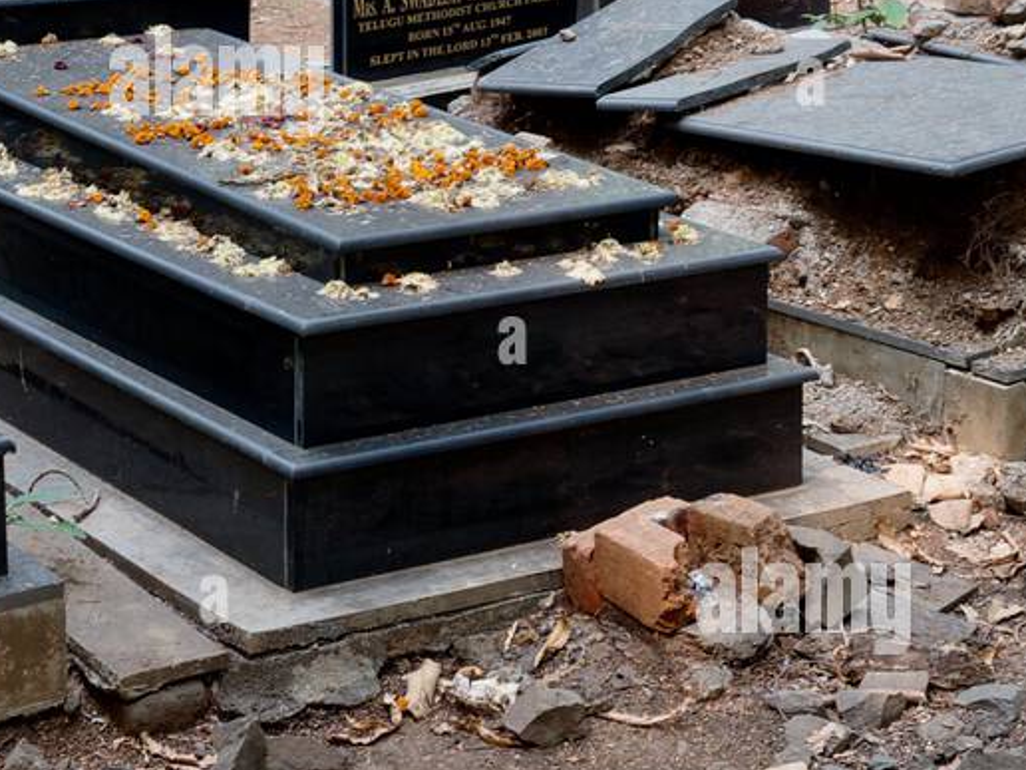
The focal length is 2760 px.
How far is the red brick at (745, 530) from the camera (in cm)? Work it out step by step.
Opposite edges: (684, 536), (786, 525)
Physical span ≈ 21.5 cm
Span in pixels = √((786 − 684)² + (536 − 525)²) = 103 px
Depth = focal length × physical span ÷ span in pixels = 2760 × 21.5 ÷ 103 = 576.1 cm
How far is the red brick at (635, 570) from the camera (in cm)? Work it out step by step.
Opposite edges: (644, 507), (645, 628)
Physical span ≈ 24.7 cm
Span in pixels = √((645 − 644)² + (628 − 507)²) = 121 px
Depth = focal length × physical span ÷ span in pixels = 2760 × 24.7 ÷ 121 = 563.4 cm
